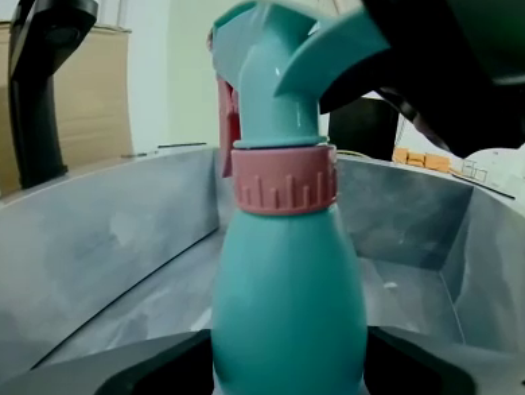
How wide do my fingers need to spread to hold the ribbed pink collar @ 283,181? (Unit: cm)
1.6
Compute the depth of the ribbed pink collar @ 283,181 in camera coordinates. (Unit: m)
0.048
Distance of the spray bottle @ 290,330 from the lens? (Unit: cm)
5.2
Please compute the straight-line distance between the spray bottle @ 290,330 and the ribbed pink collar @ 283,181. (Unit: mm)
40
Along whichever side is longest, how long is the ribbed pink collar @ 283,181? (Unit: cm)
2.8
